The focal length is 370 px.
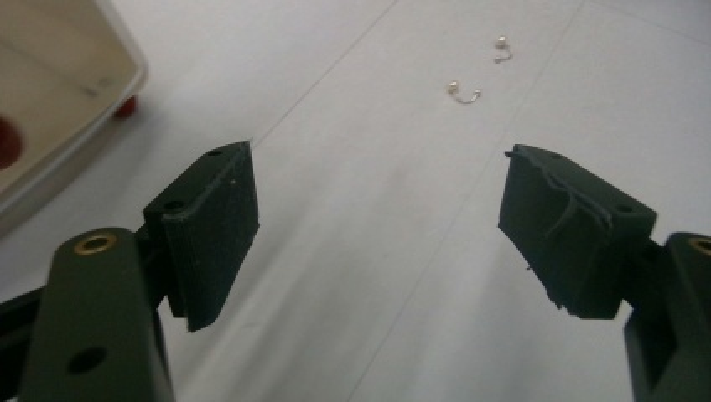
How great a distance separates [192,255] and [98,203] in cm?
11.0

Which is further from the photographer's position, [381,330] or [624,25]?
[624,25]

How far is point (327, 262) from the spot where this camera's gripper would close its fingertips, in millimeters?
46

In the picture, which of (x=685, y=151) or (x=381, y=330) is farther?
(x=685, y=151)

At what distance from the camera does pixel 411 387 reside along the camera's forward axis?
0.398 feet

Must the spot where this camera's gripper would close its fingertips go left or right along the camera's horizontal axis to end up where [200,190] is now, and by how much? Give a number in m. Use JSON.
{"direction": "left", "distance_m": 0.039}

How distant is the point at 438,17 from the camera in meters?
0.206

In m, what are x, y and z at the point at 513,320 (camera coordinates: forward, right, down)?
(0.132, 0.057, 0.043)

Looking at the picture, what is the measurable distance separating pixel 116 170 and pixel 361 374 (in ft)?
0.444

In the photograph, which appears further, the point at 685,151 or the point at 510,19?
the point at 510,19

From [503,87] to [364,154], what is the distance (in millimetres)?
82

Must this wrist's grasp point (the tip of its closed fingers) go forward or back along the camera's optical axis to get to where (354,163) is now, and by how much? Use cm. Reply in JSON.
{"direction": "forward", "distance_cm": 5.3}

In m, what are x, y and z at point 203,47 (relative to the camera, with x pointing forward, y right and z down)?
(0.194, -0.081, -0.082)

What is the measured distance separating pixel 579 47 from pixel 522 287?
144 mm

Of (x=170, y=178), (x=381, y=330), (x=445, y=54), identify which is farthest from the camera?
(x=445, y=54)

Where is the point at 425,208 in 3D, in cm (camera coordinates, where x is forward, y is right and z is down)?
(15.2, 2.9, 0.3)

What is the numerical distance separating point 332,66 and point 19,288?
0.163 m

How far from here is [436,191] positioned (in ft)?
0.509

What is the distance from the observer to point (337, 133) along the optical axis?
16.9 centimetres

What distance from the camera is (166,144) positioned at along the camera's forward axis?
0.166m

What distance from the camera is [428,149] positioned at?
0.541 feet

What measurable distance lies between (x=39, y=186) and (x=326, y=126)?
125mm

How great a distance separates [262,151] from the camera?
0.164m

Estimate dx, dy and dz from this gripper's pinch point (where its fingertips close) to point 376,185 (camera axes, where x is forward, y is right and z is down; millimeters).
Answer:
(49, 4, -2)

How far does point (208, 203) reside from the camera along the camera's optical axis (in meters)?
0.080

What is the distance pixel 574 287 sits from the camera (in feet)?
0.259

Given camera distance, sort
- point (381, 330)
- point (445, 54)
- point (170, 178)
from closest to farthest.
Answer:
point (381, 330), point (170, 178), point (445, 54)
